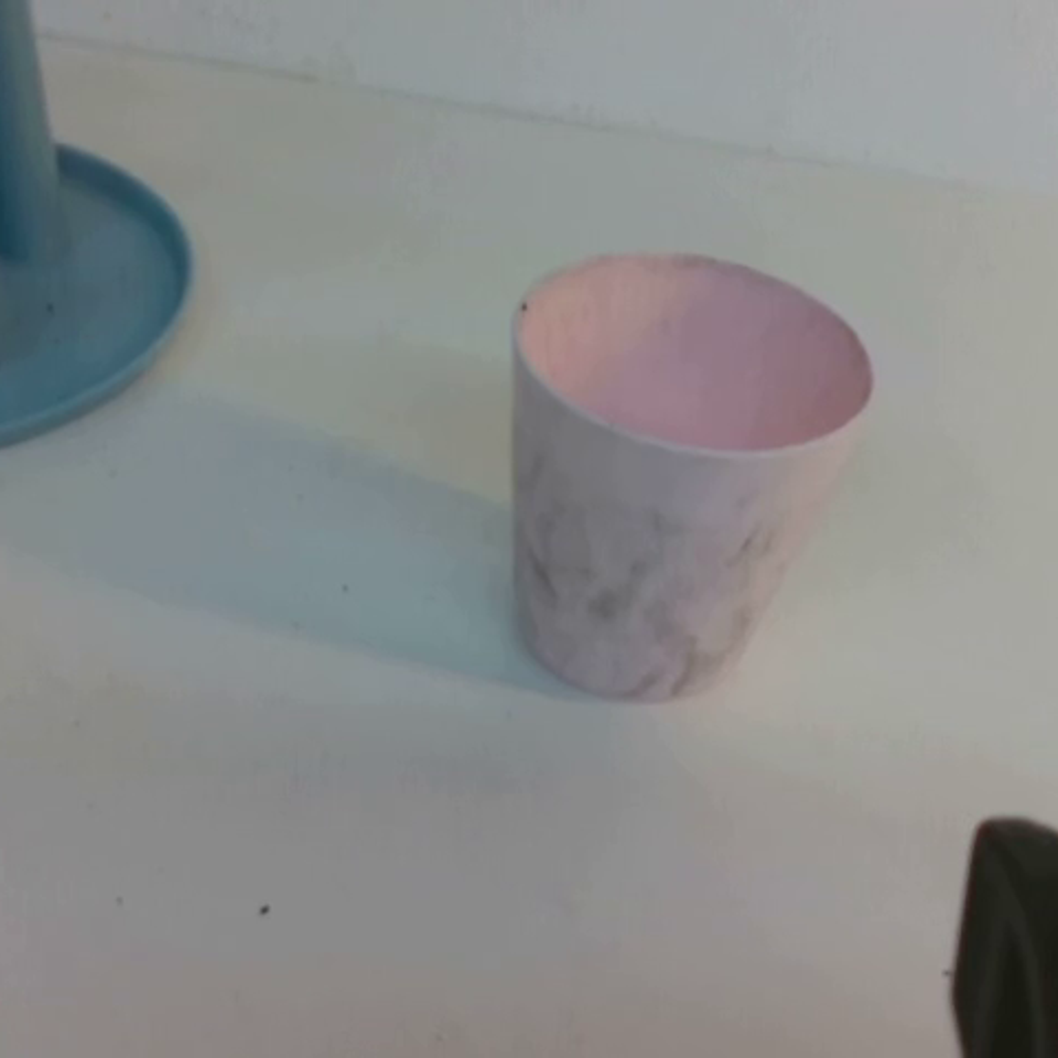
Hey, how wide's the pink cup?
My estimate is 6.7 centimeters.
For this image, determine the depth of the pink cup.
The depth is 25.3 centimeters.
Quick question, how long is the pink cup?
Best guess, 10.0 centimeters.
